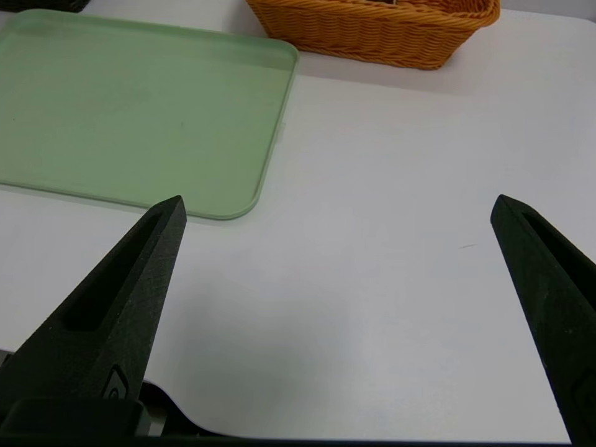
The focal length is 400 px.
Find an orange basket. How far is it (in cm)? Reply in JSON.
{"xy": [408, 33], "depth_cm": 44.1}
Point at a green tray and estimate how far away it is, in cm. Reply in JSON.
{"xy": [118, 110], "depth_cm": 44.4}
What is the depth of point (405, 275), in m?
0.351
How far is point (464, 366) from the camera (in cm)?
31.2
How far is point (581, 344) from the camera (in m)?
0.077
